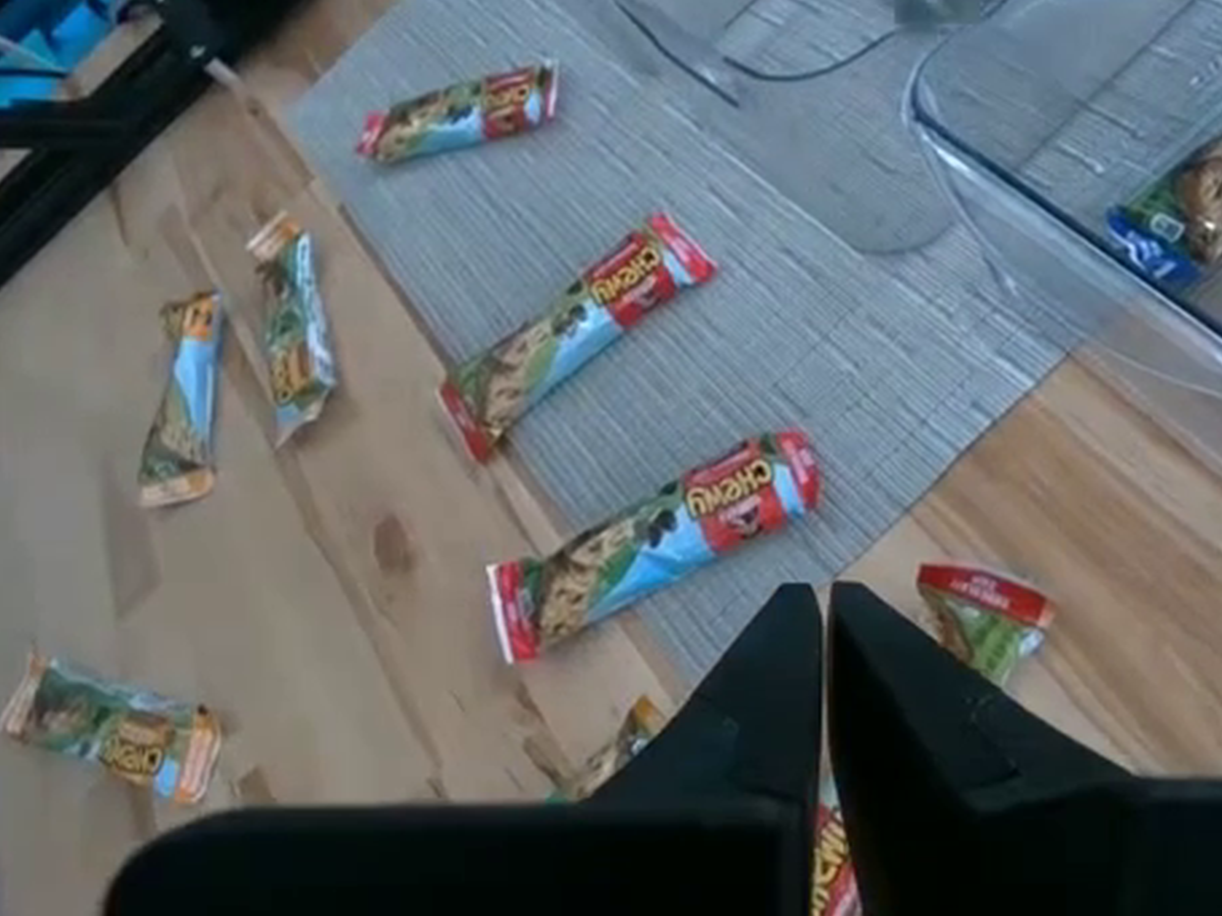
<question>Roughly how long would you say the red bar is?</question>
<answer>Roughly 13.5 centimeters at its longest.</answer>
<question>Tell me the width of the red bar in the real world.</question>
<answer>Approximately 3.1 centimeters.</answer>
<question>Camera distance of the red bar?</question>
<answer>31.3 centimeters, roughly.</answer>
